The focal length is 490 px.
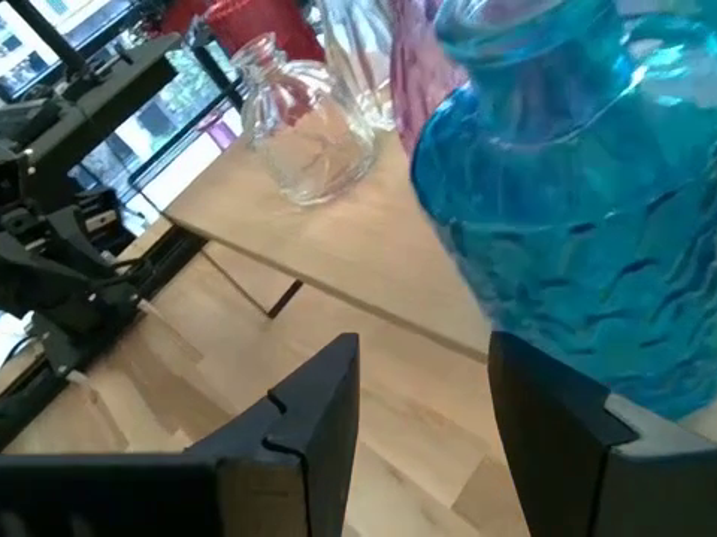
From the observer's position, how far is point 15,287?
0.39 meters

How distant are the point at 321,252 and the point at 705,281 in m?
0.18

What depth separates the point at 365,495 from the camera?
0.31 metres

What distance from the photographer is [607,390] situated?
0.242 feet

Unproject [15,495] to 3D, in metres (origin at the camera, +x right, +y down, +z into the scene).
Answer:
(-0.025, 0.017, 0.036)

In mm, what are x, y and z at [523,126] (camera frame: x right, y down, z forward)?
(30, -26, 88)

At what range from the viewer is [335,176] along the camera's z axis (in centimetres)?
27.2

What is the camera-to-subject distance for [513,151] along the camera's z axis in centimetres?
9.0

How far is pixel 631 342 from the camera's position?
10.3 centimetres

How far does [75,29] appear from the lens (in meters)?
2.96

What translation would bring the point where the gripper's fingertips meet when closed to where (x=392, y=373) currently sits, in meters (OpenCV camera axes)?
(0.009, 0.060, 0.252)

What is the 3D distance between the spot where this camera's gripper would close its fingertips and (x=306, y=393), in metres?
0.04

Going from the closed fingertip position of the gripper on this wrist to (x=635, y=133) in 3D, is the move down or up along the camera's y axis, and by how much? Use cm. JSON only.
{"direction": "up", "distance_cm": 4.2}

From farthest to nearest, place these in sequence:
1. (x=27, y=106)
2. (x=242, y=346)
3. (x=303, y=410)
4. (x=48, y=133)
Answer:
(x=27, y=106), (x=48, y=133), (x=242, y=346), (x=303, y=410)

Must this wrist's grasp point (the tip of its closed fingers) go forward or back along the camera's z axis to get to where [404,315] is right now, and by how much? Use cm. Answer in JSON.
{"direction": "forward", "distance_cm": 8.4}

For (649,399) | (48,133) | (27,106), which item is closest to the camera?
(649,399)

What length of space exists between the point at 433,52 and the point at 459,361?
0.745 ft

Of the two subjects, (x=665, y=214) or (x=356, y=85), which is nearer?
(x=665, y=214)

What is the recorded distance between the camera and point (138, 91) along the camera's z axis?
94.3 cm

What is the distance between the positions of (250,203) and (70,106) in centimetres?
80.9

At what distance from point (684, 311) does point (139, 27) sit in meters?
3.11

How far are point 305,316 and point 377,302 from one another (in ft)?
0.84

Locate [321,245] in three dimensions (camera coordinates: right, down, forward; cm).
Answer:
(-1.8, -1.2, 25.0)

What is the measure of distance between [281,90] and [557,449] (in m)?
0.23

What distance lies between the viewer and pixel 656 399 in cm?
11.5

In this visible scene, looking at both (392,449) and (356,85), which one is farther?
(392,449)

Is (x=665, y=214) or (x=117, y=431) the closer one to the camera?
(x=665, y=214)
